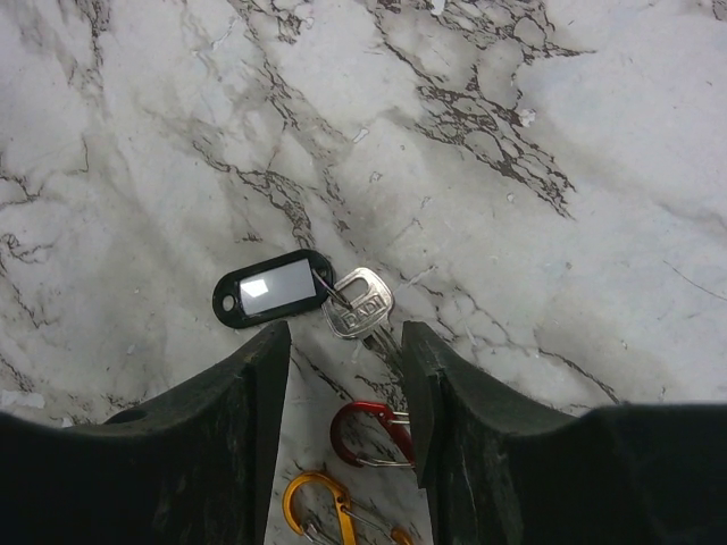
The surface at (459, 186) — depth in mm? Roughly 158 millimetres.
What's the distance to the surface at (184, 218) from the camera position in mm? Roughly 178 millimetres.
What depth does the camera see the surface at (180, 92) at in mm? Roughly 184 millimetres.
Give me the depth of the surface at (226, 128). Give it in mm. Roughly 178 millimetres.
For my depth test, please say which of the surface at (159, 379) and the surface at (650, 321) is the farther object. The surface at (159, 379).
